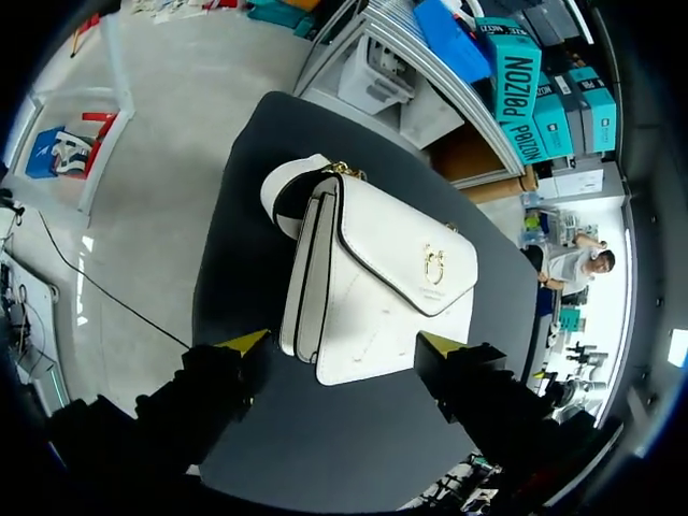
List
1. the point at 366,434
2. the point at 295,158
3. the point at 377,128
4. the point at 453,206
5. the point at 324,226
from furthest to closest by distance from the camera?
1. the point at 377,128
2. the point at 453,206
3. the point at 366,434
4. the point at 295,158
5. the point at 324,226

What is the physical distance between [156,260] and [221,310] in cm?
71.5

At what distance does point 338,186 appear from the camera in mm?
137

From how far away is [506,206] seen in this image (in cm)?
282.4

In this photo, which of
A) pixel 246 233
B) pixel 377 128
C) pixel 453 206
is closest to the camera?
pixel 246 233

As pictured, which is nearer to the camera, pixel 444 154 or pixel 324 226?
pixel 324 226

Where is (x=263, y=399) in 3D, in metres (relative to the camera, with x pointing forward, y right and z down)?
(0.156, -0.067, 0.121)

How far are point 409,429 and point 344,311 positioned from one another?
0.896 feet

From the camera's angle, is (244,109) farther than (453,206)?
Yes

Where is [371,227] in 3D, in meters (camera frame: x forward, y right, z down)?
(0.143, 0.018, -0.018)

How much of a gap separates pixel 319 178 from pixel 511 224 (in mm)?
3858

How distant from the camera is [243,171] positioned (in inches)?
6.28

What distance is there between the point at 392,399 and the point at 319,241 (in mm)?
223

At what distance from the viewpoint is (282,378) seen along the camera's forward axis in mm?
167

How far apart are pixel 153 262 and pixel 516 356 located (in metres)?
1.31

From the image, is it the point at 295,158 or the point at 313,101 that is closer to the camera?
the point at 295,158

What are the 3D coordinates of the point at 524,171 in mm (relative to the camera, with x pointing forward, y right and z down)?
(796, 883, -413)

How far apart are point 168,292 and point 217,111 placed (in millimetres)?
738

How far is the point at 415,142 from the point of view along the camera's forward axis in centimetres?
122.9

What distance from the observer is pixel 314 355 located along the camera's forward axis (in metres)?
0.12

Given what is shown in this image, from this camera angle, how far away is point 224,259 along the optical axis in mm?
150

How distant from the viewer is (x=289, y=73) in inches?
34.16

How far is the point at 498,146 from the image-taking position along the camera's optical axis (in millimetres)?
689
